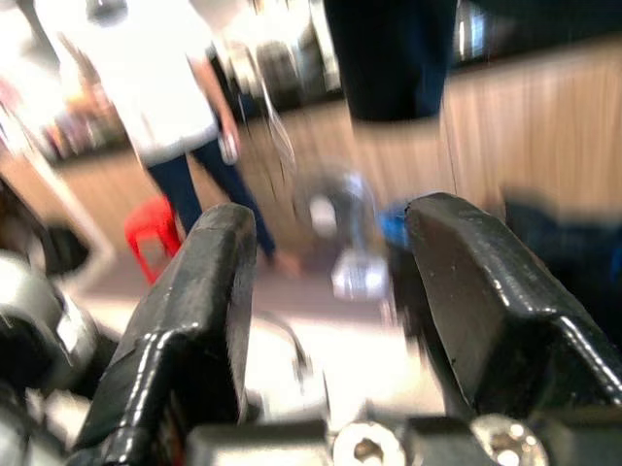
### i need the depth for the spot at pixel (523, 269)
Approximately 6.4cm

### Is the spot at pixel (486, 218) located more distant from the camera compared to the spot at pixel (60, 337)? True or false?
False

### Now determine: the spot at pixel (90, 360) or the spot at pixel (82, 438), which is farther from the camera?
The spot at pixel (90, 360)

